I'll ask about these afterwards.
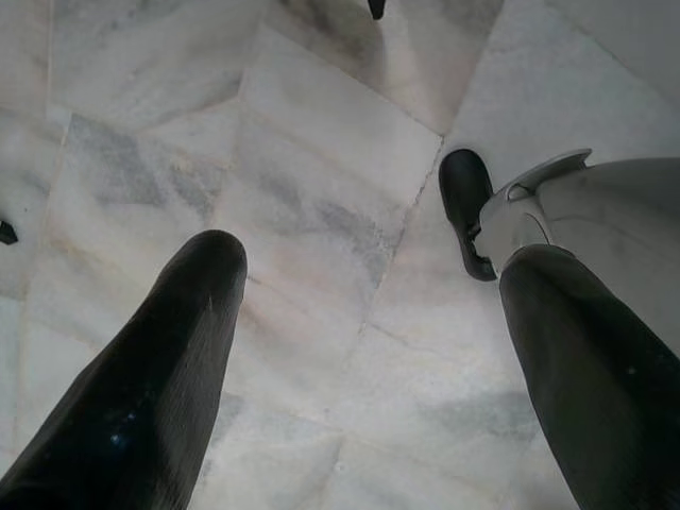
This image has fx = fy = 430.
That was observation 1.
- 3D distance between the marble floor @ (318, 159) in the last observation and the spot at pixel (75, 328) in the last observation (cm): 44
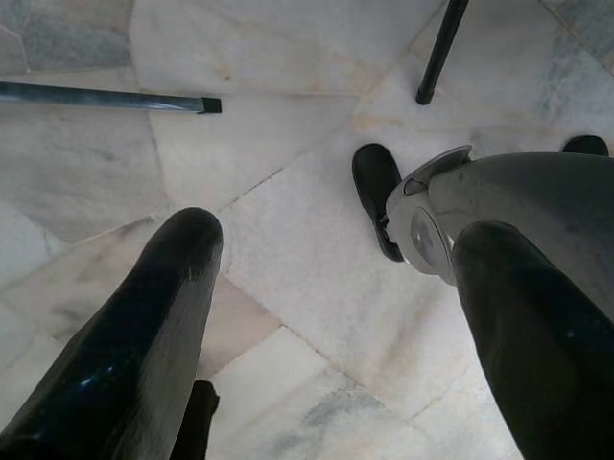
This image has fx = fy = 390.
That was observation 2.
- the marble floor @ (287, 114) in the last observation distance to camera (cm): 54
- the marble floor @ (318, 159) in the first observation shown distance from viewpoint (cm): 56
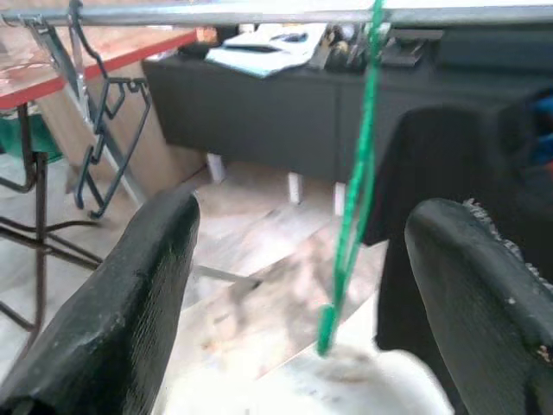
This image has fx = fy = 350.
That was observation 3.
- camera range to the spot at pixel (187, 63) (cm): 102
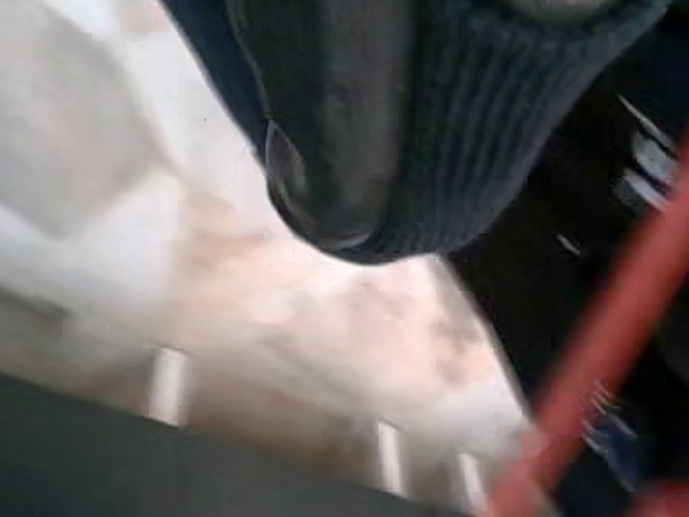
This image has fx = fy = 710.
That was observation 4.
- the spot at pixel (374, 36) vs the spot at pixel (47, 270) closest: spot at pixel (374, 36)
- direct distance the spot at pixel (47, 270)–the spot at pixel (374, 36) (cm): 93
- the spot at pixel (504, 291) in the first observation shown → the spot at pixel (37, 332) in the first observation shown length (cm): 74
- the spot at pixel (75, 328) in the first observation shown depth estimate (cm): 63
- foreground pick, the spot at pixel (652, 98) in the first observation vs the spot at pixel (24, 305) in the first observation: spot at pixel (652, 98) in the first observation
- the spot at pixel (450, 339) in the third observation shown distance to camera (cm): 8
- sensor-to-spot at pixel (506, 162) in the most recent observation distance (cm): 6
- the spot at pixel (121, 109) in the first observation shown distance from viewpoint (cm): 56
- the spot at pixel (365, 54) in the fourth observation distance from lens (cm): 7
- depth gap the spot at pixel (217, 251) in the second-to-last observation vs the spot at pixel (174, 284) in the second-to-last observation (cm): 98
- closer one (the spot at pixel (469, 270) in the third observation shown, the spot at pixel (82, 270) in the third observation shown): spot at pixel (469, 270) in the third observation shown
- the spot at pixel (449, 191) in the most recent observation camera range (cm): 7
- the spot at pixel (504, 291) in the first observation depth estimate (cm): 10
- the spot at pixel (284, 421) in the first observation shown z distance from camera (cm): 64
